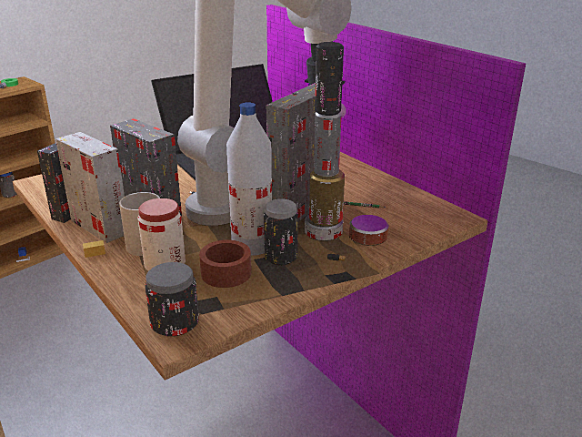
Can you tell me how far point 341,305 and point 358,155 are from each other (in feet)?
1.798

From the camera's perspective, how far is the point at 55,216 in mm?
1388

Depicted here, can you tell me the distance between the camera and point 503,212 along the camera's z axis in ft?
10.960

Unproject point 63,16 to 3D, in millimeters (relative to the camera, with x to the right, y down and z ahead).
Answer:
(-1259, -1113, 3338)

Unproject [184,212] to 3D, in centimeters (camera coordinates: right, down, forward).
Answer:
(-25.4, -1.4, 143.4)

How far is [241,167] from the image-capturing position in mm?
1171

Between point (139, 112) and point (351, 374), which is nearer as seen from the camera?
point (351, 374)

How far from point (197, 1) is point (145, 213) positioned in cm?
43.6

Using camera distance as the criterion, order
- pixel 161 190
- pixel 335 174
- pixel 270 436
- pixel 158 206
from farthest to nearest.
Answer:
1. pixel 270 436
2. pixel 161 190
3. pixel 335 174
4. pixel 158 206

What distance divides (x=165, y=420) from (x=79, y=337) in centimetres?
59.9

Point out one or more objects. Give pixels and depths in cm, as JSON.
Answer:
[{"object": "jar", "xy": [161, 232], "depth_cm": 115.0}]

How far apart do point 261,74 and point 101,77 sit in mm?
2098

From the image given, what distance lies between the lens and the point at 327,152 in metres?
1.232

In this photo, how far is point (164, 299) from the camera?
3.251ft

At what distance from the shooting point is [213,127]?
50.90 inches

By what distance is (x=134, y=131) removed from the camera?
1332mm

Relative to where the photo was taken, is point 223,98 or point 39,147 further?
point 39,147

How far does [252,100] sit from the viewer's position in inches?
72.26
